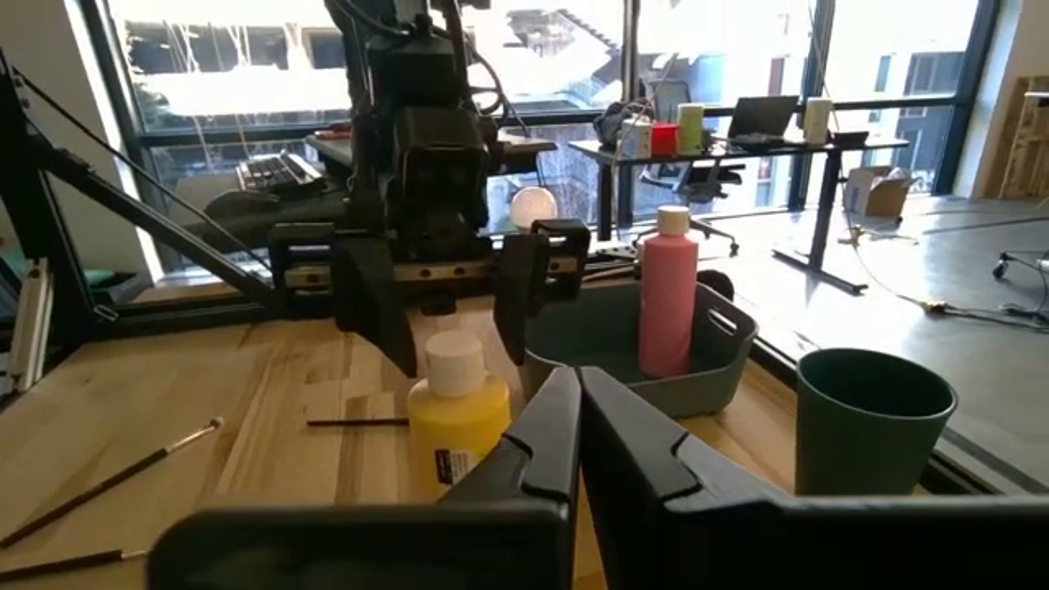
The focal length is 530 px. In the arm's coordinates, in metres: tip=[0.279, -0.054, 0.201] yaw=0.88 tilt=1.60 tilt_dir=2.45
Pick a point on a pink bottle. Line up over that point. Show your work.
Pink bottle: at (672, 251)
Going straight down, the gripper lands: below the image
Gap right in the image ≈ 0.105 m
Gap up in the image ≈ 0.359 m
Image right, in the arm's axes = (cos(yaw), sin(yaw)) = (cos(0.88), sin(0.88)) = (0.637, 0.771)
Image up, in the arm's axes = (-sin(yaw), cos(yaw)) = (-0.771, 0.637)
Move = gap right · image right + gap up · image up = 0.105 · (0.637, 0.771) + 0.359 · (-0.771, 0.637) = (-0.210, 0.310) m
Goal = tip + move = (0.279, -0.054) + (-0.210, 0.310) = (0.069, 0.256) m
Distance to move = √((-0.210)² + 0.310²) = 0.374 m
Lined up before the move (within 0.02 m)? 0.374 ≥ 0.02, so no
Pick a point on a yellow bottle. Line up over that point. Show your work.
Yellow bottle: at (461, 399)
Going straight down, the gripper lands: below the image
Gap right in the image ≈ -0.049 m
Gap up in the image ≈ 0.119 m
Image right, in the arm's axes = (cos(yaw), sin(yaw)) = (cos(0.88), sin(0.88)) = (0.637, 0.771)
Image up, in the arm's axes = (-sin(yaw), cos(yaw)) = (-0.771, 0.637)
Move = gap right · image right + gap up · image up = -0.049 · (0.637, 0.771) + 0.119 · (-0.771, 0.637) = (-0.123, 0.038) m
Goal = tip + move = (0.279, -0.054) + (-0.123, 0.038) = (0.156, -0.016) m
Distance to move = √((-0.123)² + 0.038²) = 0.129 m
Lined up before the move (within 0.02 m)? 0.129 ≥ 0.02, so no
